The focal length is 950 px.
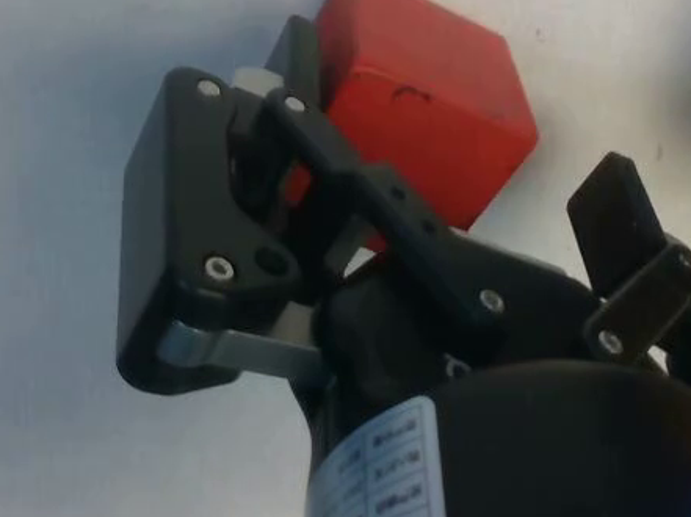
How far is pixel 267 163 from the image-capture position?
186 mm

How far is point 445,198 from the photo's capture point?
0.230 meters

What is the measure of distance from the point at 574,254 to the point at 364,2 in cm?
12.8

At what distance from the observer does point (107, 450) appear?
37.2 centimetres

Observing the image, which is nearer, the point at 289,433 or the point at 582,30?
the point at 582,30

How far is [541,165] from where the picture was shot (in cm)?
29.2

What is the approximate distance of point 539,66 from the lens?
0.269m

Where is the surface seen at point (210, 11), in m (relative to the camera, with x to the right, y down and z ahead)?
(-0.036, -0.066, 0.253)

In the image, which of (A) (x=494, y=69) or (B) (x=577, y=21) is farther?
(B) (x=577, y=21)

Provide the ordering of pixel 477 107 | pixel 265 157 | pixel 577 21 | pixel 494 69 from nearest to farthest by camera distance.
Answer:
1. pixel 265 157
2. pixel 477 107
3. pixel 494 69
4. pixel 577 21

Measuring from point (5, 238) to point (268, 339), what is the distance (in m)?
0.182

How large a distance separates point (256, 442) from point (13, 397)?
0.092 metres

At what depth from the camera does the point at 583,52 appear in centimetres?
26.7

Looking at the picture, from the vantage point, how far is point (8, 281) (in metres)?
0.312

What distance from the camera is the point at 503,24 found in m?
0.260

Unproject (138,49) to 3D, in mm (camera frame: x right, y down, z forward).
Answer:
(-56, -57, 260)

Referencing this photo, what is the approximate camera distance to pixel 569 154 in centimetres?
29.0

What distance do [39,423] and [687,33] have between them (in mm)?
261

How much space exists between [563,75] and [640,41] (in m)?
0.022

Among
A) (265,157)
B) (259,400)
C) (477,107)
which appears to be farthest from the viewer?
(259,400)

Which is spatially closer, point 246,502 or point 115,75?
point 115,75

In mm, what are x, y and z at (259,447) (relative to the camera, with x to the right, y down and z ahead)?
(-34, 74, 375)

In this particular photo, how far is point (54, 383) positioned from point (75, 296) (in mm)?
45
